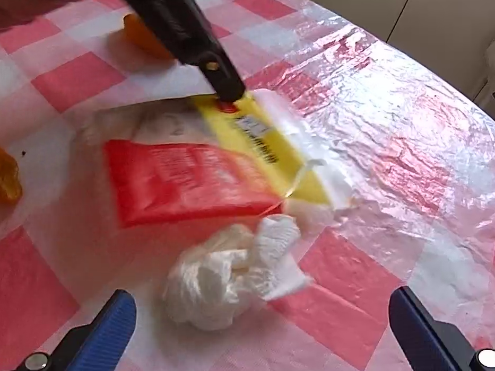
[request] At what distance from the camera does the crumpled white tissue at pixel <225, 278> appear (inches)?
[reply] Maybe 4.7 inches.
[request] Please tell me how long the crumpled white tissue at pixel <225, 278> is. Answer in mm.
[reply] It comes to about 66 millimetres.
